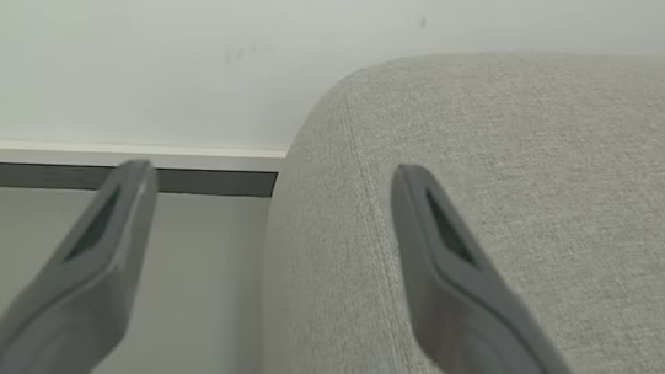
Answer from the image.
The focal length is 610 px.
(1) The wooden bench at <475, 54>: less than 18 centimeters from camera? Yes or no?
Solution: I'd need a view that shows the wooden bench, and this one doesn't.
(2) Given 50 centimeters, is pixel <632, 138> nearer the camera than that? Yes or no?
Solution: yes
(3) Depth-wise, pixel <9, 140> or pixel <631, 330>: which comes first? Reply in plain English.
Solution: The closer one is pixel <631, 330>.
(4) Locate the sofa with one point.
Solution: <661, 242>
